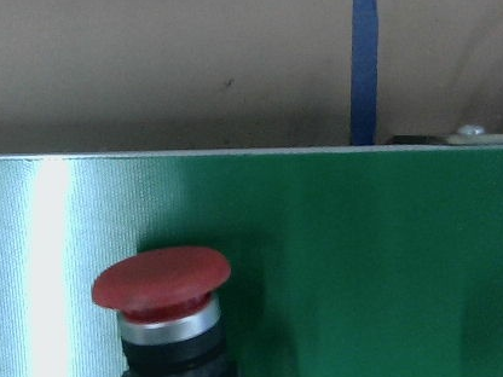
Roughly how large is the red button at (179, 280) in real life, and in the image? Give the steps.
Real size ≈ 3.9 cm
Edge pixels: (94, 300), (229, 269)
Size in pixels = √((229 - 94)² + (300 - 269)²) = 139 px
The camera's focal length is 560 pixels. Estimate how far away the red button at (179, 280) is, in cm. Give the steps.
Distance = focal length · real size / size in pixels = 560 · 3.9 / 139 = 15.7 cm
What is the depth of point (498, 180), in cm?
16.1
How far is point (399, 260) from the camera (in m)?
0.168
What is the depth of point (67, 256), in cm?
18.3
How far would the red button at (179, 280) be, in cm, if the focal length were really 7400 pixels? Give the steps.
Distance = focal length · real size / size in pixels = 7400 · 3.9 / 139 = 207.6 cm
